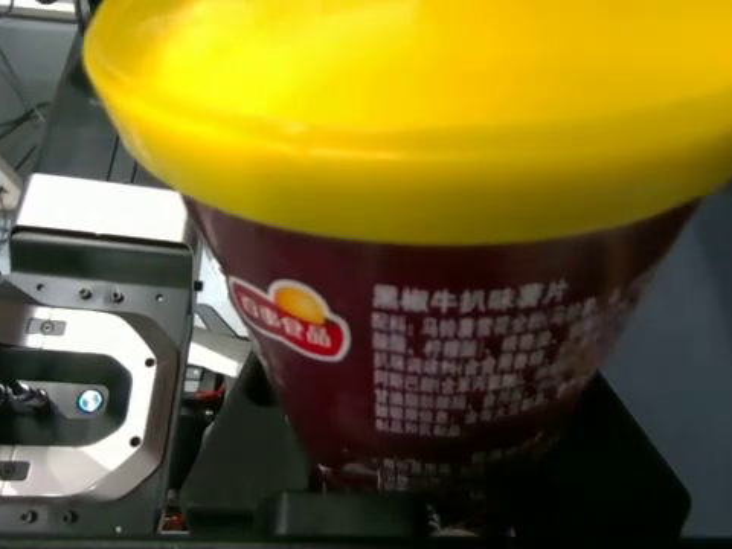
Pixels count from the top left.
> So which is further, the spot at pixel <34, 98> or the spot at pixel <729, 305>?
The spot at pixel <34, 98>.
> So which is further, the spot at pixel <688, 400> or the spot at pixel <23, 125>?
The spot at pixel <23, 125>.
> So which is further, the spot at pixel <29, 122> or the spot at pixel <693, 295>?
The spot at pixel <29, 122>.
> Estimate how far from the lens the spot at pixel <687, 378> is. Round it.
31 centimetres.
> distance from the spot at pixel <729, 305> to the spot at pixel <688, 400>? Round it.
8 centimetres.
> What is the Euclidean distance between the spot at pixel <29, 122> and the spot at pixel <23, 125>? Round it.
2 centimetres.
